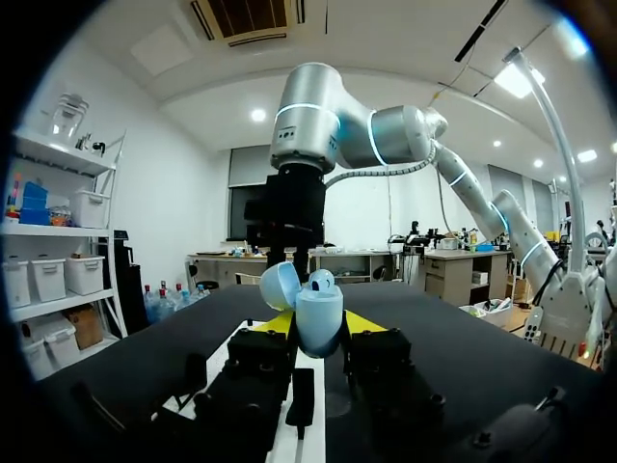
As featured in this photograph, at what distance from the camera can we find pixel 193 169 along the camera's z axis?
240.6 centimetres

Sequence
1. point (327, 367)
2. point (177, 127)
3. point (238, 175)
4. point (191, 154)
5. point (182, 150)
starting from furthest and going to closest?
1. point (238, 175)
2. point (191, 154)
3. point (182, 150)
4. point (177, 127)
5. point (327, 367)

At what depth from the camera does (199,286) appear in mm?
1670

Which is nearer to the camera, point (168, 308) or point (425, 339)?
point (425, 339)

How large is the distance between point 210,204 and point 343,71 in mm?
2710

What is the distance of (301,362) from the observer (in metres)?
0.235

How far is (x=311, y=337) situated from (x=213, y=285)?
2.477m

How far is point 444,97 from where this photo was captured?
149.6cm

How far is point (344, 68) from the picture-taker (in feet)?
4.635

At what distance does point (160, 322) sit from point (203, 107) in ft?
7.936

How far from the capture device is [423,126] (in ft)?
0.791

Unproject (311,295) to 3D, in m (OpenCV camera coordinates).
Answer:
(-0.004, 0.034, 0.113)

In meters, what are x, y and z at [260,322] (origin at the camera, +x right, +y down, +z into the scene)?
(-0.117, 0.178, 0.376)

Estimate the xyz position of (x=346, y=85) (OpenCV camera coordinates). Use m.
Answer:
(0.284, -1.505, 1.615)

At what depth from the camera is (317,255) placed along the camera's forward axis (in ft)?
8.535

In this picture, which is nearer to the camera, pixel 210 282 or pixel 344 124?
pixel 344 124

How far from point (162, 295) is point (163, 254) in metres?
0.706

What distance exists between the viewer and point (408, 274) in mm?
2500

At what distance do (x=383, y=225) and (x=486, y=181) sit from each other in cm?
250.3

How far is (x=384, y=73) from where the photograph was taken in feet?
4.605

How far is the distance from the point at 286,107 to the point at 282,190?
0.402 ft

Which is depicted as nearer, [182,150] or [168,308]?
[168,308]

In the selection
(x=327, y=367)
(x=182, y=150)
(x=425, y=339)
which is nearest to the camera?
(x=327, y=367)
